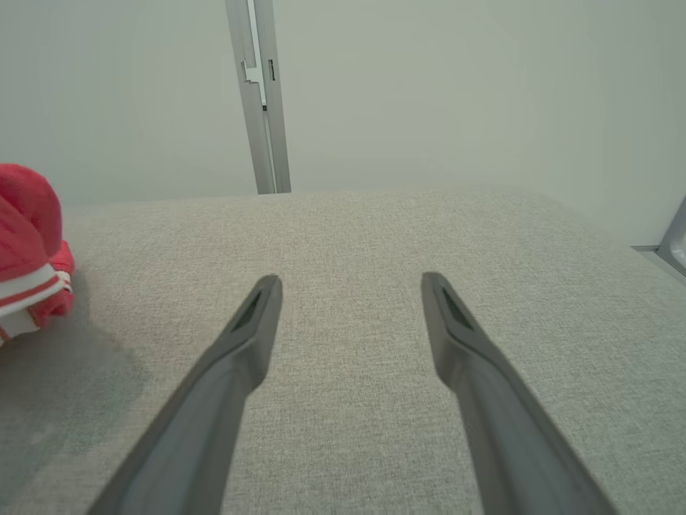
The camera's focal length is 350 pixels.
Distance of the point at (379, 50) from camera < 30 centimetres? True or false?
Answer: False
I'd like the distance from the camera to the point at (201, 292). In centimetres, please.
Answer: 28.2 centimetres
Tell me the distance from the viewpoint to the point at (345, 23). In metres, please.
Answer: 0.620 metres
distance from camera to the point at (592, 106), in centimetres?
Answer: 71.1 centimetres
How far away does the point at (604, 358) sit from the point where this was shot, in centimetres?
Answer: 23.6 centimetres
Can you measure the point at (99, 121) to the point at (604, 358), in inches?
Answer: 33.5 inches
